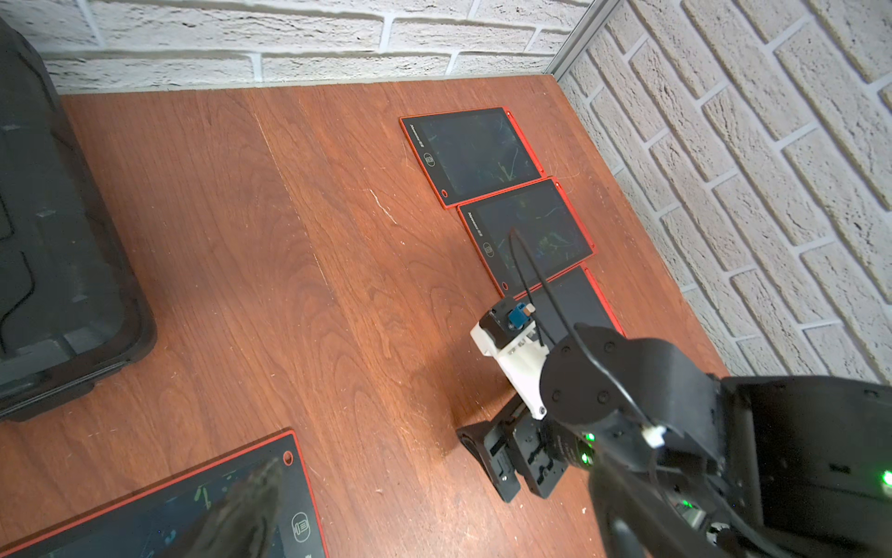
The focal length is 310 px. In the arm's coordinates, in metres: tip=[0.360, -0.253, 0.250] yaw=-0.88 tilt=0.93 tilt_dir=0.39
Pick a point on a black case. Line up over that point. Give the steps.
Black case: pixel (75, 316)
Where the gripper would land: (348, 440)
Error right in the picture ≈ -0.181 m
Error up in the picture ≈ 0.069 m
Picture right, in the arm's axes = (cos(yaw), sin(yaw)) = (cos(-0.88), sin(-0.88)) = (0.637, -0.771)
Picture up, in the arm's axes = (-sin(yaw), cos(yaw)) = (0.771, 0.637)
Move = error right × picture right + error up × picture up = -0.181 × (0.637, -0.771) + 0.069 × (0.771, 0.637) = (-0.062, 0.184) m
Target = tip + move = (0.360, -0.253) + (-0.062, 0.184) = (0.298, -0.069) m
Distance to move = √((-0.062)² + 0.184²) = 0.194 m
Already lined up (within 0.02 m)? 0.194 ≥ 0.02, so no
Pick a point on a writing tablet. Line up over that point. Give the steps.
Writing tablet: pixel (141, 528)
Where the gripper would land: (348, 440)
Error right in the picture ≈ -0.141 m
Error up in the picture ≈ -0.053 m
Picture right, in the arm's axes = (cos(yaw), sin(yaw)) = (cos(-0.88), sin(-0.88)) = (0.637, -0.771)
Picture up, in the arm's axes = (-sin(yaw), cos(yaw)) = (0.771, 0.637)
Move = error right × picture right + error up × picture up = -0.141 × (0.637, -0.771) + (-0.053) × (0.771, 0.637) = (-0.131, 0.075) m
Target = tip + move = (0.360, -0.253) + (-0.131, 0.075) = (0.229, -0.178) m
Distance to move = √((-0.131)² + 0.075²) = 0.151 m
Already lined up (within 0.02 m)? 0.151 ≥ 0.02, so no
